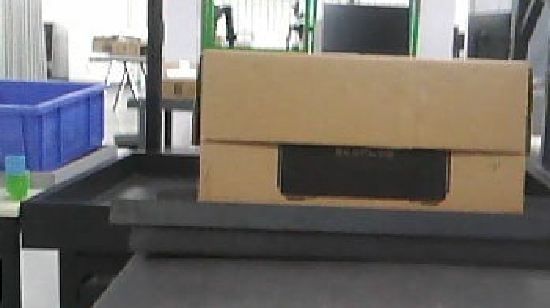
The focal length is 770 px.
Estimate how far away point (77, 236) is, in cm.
154.1
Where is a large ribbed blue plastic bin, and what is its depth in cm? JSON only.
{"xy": [51, 123], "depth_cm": 174.8}
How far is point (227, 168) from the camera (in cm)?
111.7
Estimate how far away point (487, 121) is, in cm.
110.5
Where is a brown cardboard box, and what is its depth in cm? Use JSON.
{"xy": [393, 109], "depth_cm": 110.4}
